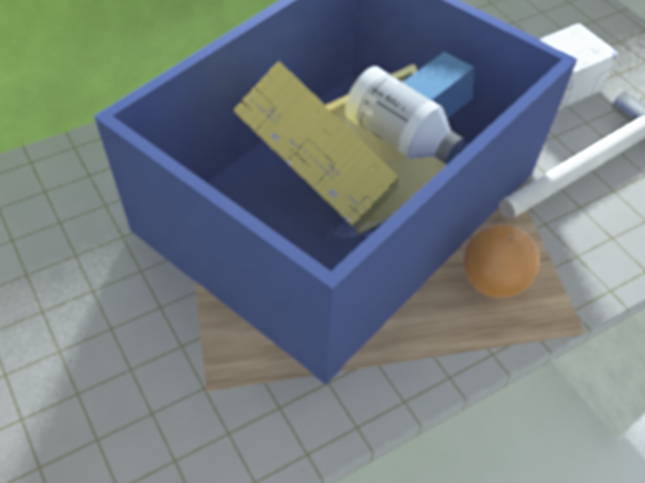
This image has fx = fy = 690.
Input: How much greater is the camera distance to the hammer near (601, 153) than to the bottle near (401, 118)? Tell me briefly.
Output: Just about 16.9 cm.
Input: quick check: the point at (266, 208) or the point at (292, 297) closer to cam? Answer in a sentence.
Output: The point at (292, 297) is in front.
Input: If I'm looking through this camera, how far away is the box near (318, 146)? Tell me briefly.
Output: Depth: 68.9 cm.
